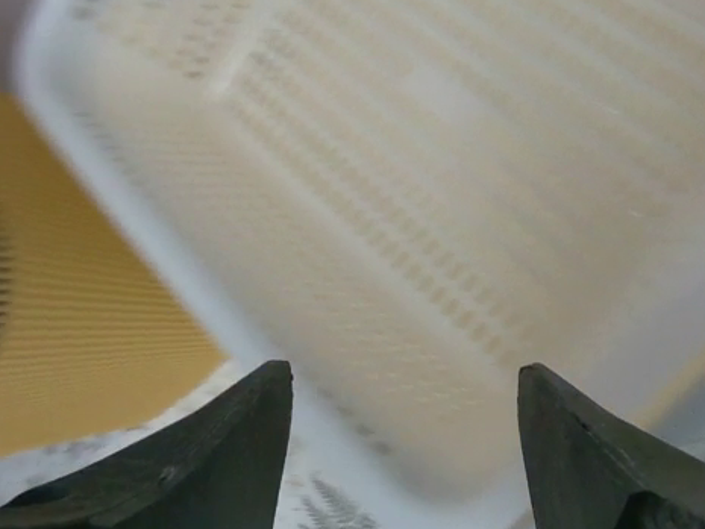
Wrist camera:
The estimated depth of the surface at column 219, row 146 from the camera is 16 in.
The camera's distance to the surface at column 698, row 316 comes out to 7 in.
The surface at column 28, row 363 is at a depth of 15 in.
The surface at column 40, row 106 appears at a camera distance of 14 in.
